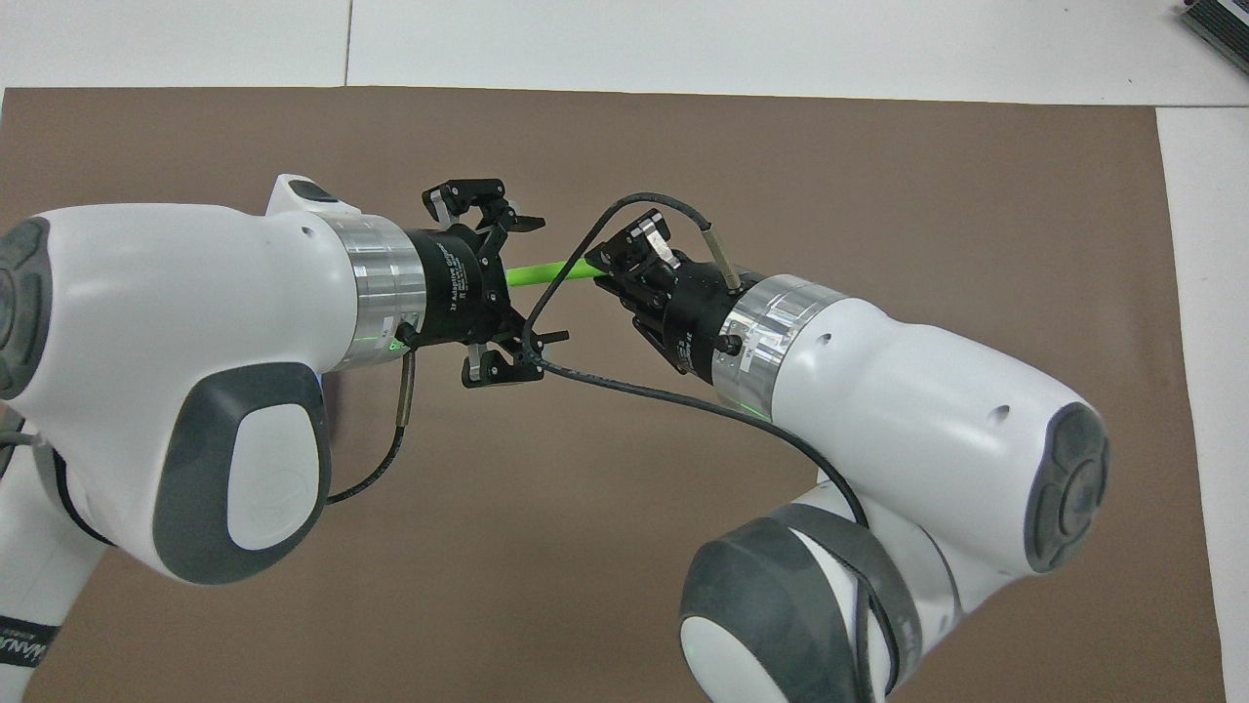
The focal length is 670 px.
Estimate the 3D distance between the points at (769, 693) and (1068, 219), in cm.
89.9
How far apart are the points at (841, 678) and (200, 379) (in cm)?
30.3
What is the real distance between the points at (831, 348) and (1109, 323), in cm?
78.5
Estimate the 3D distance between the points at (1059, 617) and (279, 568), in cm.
97.9
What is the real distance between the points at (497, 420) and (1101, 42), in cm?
100.0
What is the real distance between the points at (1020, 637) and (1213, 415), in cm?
39.6
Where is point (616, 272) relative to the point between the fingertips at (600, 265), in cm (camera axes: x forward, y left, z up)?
-5.3, -1.3, -1.3
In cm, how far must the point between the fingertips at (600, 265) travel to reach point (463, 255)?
13.9
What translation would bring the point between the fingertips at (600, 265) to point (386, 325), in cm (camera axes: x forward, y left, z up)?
-16.8, 11.2, -5.5
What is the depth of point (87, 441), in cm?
27.2
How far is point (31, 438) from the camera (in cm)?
33.5
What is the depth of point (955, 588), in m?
0.325
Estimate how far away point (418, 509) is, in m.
0.850
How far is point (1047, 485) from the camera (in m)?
0.259
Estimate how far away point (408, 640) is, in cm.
82.2
